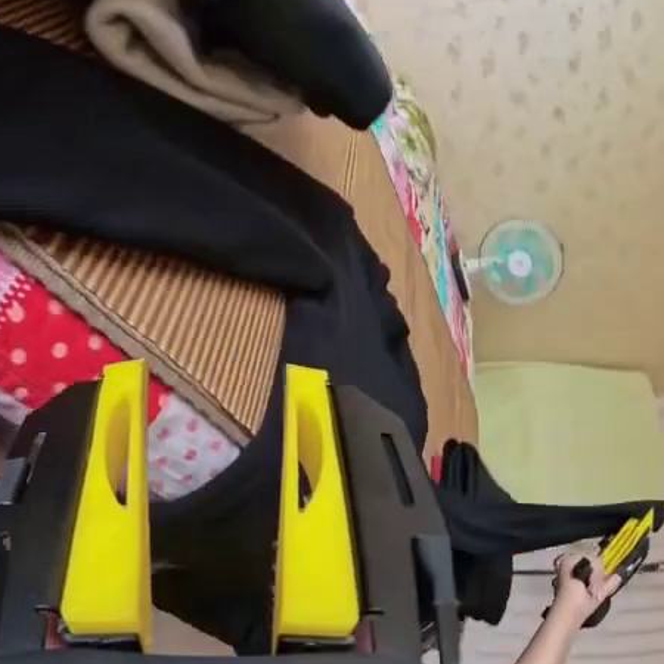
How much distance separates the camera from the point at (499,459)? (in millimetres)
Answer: roughly 2456 millimetres
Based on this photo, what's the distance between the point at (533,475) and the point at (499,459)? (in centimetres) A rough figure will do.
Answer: roughly 23 centimetres
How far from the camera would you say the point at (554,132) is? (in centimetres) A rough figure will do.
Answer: roughly 160 centimetres
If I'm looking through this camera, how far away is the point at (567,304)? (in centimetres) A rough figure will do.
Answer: roughly 229 centimetres
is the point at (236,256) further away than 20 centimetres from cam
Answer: yes
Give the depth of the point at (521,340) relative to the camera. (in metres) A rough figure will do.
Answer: roughly 2.57 metres
